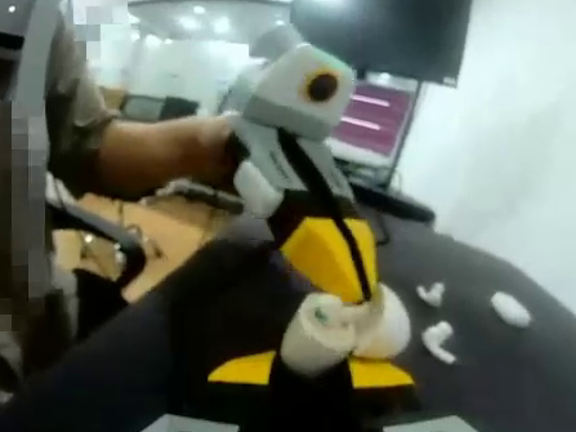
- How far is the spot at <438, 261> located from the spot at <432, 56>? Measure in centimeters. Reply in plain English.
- The spot at <432, 56> lies at a distance from the spot at <438, 261> of about 53.1 centimeters.
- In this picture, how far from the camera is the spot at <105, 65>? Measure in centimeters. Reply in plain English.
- From the lens, the spot at <105, 65> is about 259.1 centimeters away.
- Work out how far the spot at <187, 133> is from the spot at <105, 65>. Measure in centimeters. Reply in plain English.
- The straight-line distance between the spot at <187, 133> and the spot at <105, 65> is 382.9 centimeters.
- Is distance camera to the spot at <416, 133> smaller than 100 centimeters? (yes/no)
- no
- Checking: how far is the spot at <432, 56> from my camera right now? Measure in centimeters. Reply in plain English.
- The camera is separated from the spot at <432, 56> by 54.9 centimeters.
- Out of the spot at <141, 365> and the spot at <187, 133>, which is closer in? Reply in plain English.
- Measured from the camera, the closer of the spot at <141, 365> and the spot at <187, 133> is the spot at <141, 365>.
